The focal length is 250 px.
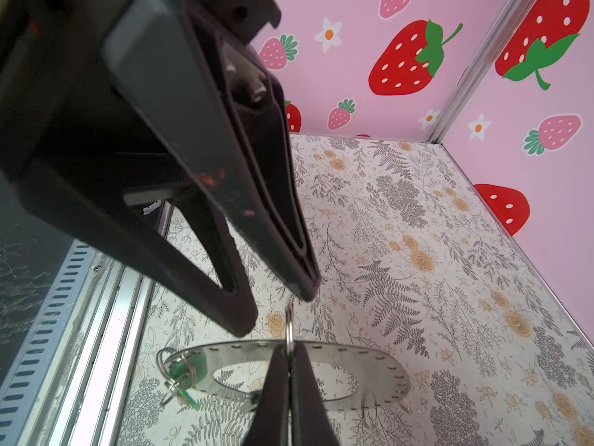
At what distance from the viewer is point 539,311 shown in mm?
462

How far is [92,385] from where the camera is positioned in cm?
29.4

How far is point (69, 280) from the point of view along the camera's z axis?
0.355 meters

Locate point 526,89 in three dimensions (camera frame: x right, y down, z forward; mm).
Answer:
(509, -277, 561)

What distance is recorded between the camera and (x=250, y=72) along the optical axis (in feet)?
0.282

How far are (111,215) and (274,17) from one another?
88mm

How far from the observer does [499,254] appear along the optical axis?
1.740 feet

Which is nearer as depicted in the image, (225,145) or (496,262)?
(225,145)

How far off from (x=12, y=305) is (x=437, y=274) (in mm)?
657

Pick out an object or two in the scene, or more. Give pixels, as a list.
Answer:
- green key (192,365)
- keyring (382,365)

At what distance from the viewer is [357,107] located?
704 mm

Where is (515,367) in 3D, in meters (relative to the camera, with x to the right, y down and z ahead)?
(0.333, 0.206, 0.395)

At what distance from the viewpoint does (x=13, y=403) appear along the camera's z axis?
0.888ft

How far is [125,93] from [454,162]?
0.829m

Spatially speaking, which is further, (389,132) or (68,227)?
(389,132)

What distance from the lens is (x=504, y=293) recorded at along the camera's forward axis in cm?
47.4

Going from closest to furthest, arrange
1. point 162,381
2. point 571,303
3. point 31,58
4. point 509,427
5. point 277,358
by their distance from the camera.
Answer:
point 31,58 → point 277,358 → point 162,381 → point 509,427 → point 571,303

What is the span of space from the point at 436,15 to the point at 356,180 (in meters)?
0.389
